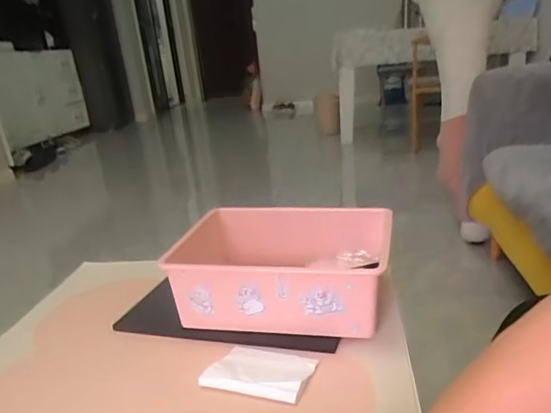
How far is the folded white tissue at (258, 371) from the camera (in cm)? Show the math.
Edges: (207, 367), (305, 386)
Actual size ≈ 12.5 cm
Size in pixels = sqrt((305 - 207)^2 + (386 - 367)^2) = 100 px
Focal length ≈ 490 px
Depth = focal length * actual size / size in pixels = 490 * 12.5 / 100 = 61.2 cm
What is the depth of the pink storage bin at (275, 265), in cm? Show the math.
Edges: (158, 264), (388, 264)
Actual size ≈ 35.1 cm
Size in pixels = 388 - 158 = 230 px
Depth = focal length * actual size / size in pixels = 490 * 35.1 / 230 = 74.8 cm
